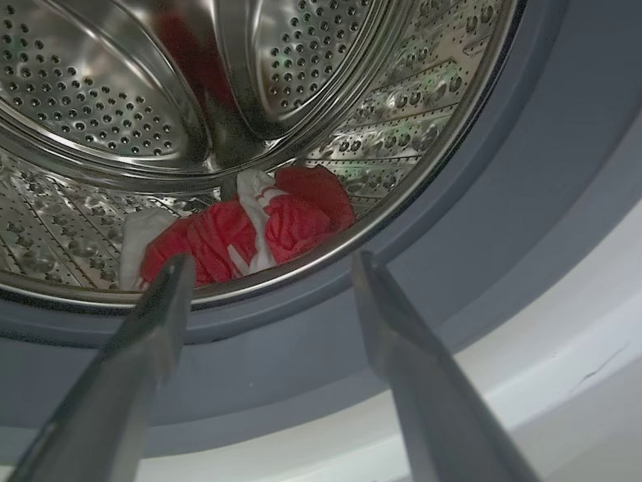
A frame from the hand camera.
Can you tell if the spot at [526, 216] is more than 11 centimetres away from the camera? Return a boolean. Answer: true
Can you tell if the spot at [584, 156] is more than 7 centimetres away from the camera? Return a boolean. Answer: true
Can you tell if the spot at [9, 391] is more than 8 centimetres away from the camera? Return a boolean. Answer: true
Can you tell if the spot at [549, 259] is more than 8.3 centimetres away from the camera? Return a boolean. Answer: true
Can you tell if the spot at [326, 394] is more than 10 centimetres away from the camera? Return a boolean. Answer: true
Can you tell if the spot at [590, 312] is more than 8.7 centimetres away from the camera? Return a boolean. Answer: true
